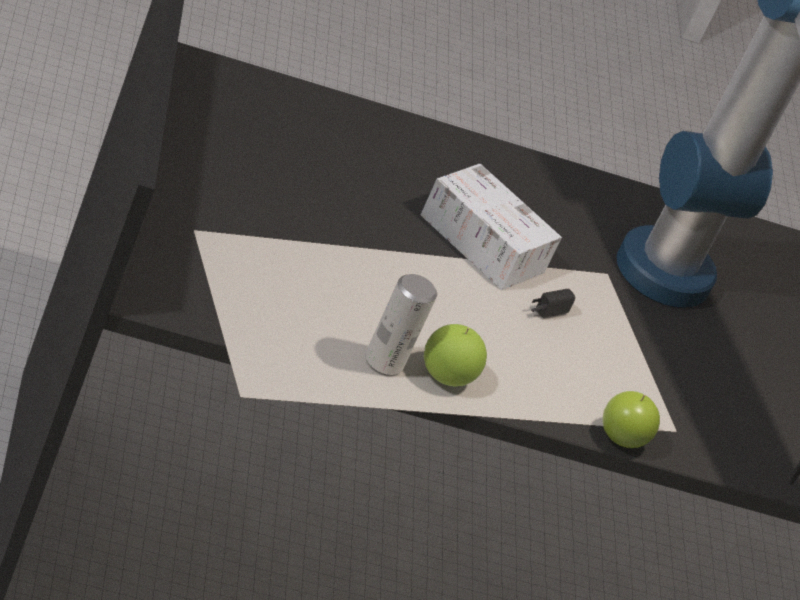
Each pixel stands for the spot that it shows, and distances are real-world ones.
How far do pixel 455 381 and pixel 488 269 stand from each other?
0.278 m

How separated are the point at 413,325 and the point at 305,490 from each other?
94.6cm

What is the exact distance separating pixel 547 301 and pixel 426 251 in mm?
182

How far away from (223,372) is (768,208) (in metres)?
1.433

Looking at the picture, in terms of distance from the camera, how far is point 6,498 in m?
3.779

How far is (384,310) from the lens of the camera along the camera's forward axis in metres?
3.343

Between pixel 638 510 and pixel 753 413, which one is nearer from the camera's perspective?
pixel 753 413

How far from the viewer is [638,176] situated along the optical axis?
522.8 centimetres

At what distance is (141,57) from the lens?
3.641m

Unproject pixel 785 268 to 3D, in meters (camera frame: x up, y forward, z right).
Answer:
(0.046, 3.874, 0.566)

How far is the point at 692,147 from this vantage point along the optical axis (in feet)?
11.772

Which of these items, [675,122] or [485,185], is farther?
[675,122]

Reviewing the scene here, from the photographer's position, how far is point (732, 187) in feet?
11.793

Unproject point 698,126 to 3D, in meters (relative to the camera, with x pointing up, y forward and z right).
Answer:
(0.358, 5.447, 0.616)

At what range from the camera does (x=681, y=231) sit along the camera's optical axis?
12.001ft

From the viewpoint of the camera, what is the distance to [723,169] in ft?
11.762

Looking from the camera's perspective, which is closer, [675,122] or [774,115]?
[774,115]
